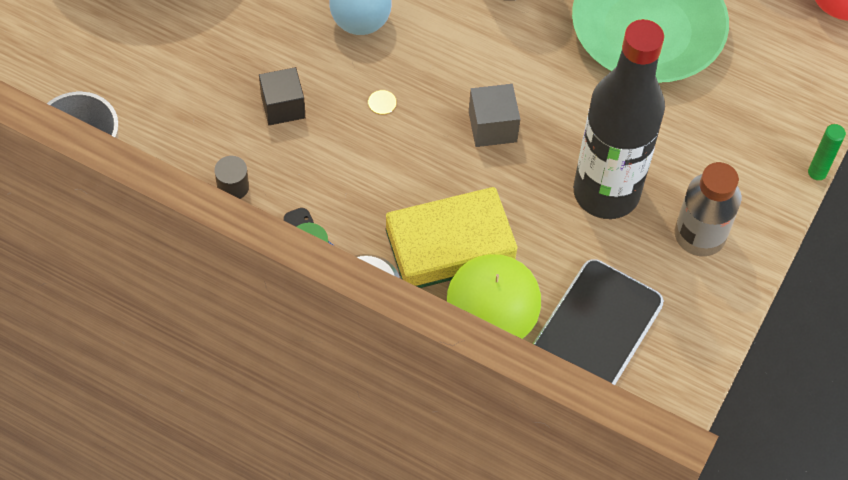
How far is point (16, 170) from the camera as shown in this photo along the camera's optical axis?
2.742 feet

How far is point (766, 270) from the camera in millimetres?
1424

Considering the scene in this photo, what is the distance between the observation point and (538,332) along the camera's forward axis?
1390mm

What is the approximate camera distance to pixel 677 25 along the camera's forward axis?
1541 mm

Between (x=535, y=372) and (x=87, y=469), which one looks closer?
(x=535, y=372)

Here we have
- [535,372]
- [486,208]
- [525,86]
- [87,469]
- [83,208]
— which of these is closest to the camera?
[535,372]

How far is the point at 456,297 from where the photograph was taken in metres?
1.341

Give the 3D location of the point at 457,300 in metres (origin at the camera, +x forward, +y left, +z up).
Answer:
(1.339, -0.027, -0.049)

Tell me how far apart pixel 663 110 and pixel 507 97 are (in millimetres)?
174

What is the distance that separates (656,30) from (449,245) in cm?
26.3

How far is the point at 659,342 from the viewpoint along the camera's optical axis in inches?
54.67

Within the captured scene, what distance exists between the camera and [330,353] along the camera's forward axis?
2.698ft

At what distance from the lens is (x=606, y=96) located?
131.5 cm

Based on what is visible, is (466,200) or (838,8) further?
(838,8)

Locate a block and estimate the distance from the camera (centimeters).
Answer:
(282,96), 145.6 centimeters

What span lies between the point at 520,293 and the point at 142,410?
1.242ft

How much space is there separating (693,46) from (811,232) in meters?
0.945

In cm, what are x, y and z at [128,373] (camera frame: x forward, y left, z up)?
(101.5, 18.1, -8.2)
